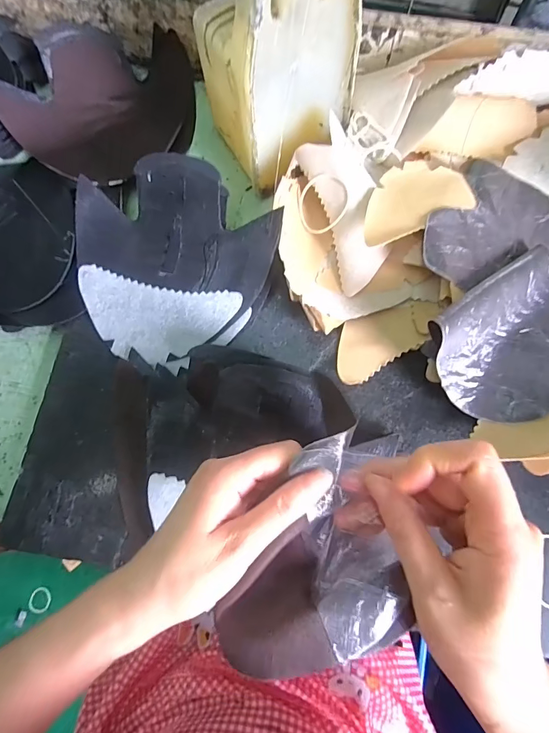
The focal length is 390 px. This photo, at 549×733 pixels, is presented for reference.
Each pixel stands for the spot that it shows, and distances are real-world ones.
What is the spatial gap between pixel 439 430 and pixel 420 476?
0.159 meters

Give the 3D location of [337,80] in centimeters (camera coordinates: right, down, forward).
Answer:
(5.7, -26.0, 35.2)

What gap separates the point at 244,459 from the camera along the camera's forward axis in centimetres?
21.7

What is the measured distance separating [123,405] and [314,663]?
238mm

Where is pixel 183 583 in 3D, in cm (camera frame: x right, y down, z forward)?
(-4.5, 10.8, 19.3)

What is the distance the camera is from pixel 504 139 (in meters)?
0.387

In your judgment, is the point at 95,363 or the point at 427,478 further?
the point at 95,363

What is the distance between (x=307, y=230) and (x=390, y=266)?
0.085m

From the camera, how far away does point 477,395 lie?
318 millimetres

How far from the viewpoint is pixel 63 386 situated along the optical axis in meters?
0.348

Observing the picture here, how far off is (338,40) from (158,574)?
0.407m

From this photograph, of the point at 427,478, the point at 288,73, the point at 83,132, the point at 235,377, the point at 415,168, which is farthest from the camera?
the point at 83,132

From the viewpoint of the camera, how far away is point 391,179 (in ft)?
1.168

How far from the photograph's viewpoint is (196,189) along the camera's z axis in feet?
1.109

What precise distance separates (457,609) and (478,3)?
1.706 metres

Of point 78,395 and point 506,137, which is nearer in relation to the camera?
point 78,395

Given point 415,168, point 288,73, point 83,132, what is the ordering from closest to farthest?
point 288,73 < point 415,168 < point 83,132

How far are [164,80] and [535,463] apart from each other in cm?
54.1

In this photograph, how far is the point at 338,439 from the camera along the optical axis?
8.57 inches

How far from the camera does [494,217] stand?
33.9cm

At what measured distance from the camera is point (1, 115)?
40.2 centimetres

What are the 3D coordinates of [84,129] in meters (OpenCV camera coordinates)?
(-0.211, -0.262, 0.430)

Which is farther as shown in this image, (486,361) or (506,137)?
(506,137)
